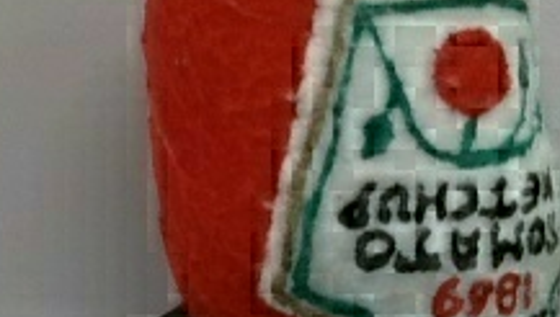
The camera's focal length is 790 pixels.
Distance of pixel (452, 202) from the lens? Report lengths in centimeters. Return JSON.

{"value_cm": 11.5}

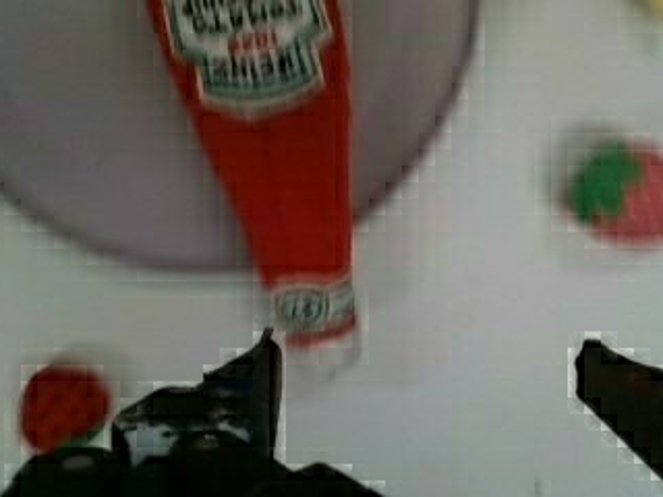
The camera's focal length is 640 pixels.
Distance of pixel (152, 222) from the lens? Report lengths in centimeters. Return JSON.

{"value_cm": 28.0}

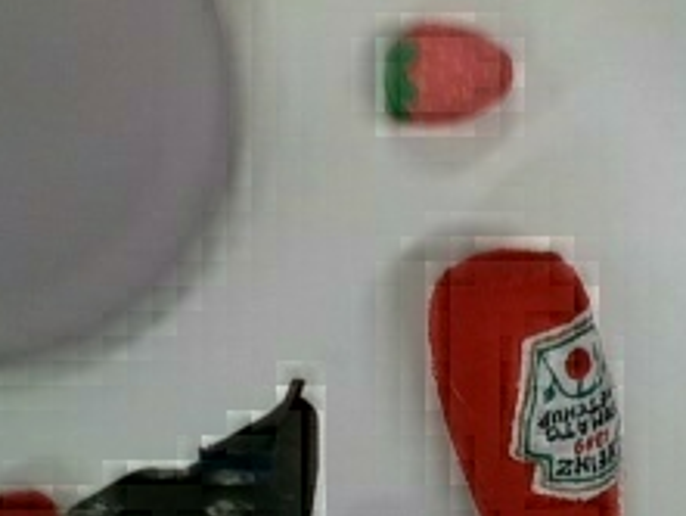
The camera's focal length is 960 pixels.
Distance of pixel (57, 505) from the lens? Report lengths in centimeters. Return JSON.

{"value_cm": 40.9}

